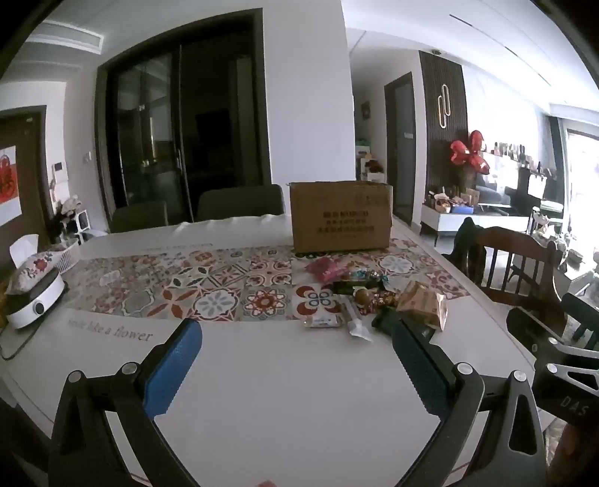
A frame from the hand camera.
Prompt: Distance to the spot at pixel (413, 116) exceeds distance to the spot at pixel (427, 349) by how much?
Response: 219.2 centimeters

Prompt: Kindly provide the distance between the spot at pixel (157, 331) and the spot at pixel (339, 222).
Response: 41.9 centimeters

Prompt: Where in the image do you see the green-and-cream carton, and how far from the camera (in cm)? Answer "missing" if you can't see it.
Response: missing

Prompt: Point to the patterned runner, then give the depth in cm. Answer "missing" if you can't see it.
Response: (210, 285), 43.6 centimeters

